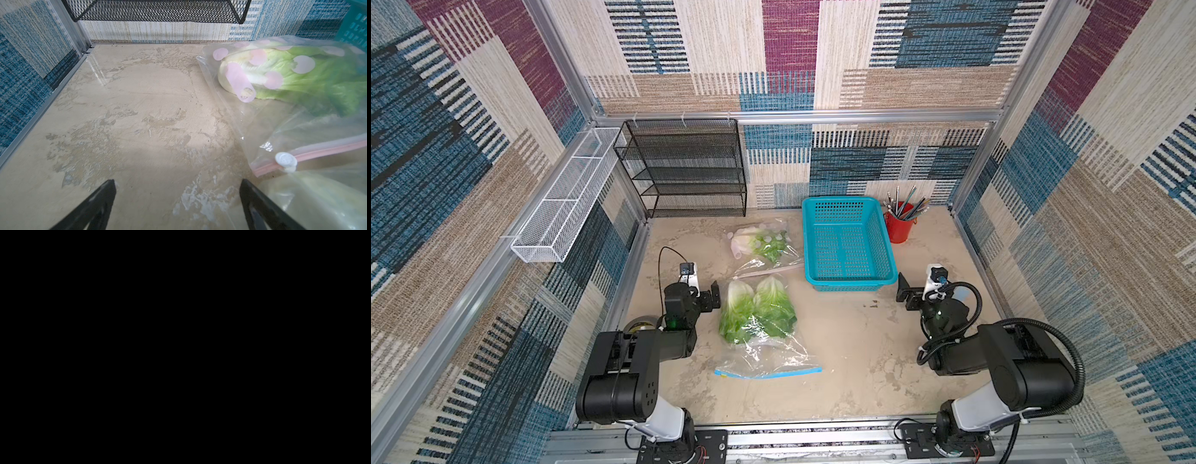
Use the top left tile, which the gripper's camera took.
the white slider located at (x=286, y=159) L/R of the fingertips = right
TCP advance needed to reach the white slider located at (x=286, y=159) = 2.7 cm
